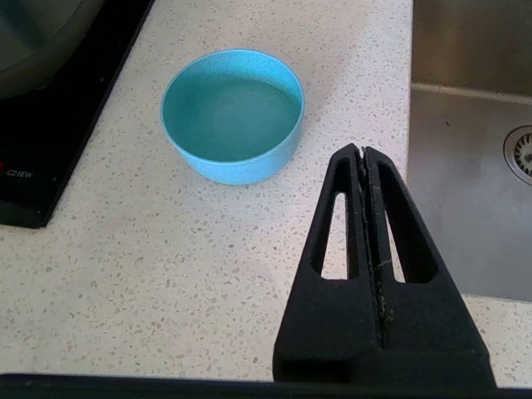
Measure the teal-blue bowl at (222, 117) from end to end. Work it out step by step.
True size ≈ 12.4 cm
Opposite edges: (160, 117), (303, 117)
Size in pixels = 303 − 160 = 143 px
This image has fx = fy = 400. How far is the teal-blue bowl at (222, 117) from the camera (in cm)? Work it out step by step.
Distance = focal length × true size / size in pixels = 400 × 12.4 / 143 = 34.7 cm
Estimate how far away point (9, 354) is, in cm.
29.7
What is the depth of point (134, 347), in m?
0.301
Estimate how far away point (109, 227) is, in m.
0.341
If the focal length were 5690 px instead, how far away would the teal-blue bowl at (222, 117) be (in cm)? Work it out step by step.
Distance = focal length × true size / size in pixels = 5690 × 12.4 / 143 = 493.4 cm
